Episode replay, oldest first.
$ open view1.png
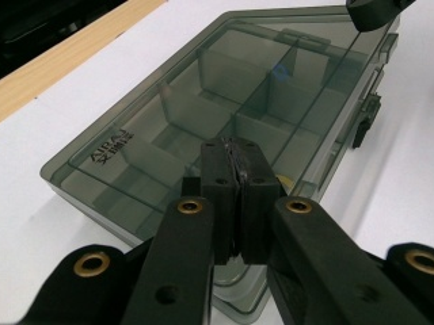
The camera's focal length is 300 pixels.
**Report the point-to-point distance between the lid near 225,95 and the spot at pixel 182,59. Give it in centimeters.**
5 centimetres

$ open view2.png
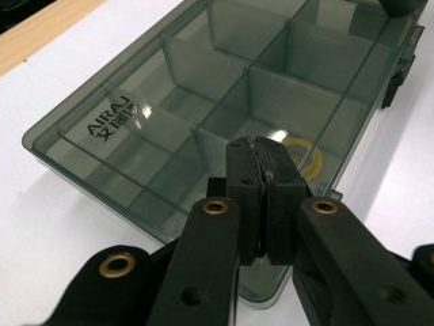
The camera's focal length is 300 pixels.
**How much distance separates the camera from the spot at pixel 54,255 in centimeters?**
16 centimetres

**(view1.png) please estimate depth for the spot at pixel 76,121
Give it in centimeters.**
25 centimetres

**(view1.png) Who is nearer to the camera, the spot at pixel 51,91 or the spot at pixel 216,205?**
the spot at pixel 216,205

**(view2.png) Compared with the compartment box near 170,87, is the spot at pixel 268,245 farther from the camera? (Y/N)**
N

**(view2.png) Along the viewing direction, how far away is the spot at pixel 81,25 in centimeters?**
27 centimetres

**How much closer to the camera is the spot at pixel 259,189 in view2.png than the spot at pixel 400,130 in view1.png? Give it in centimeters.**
14 centimetres

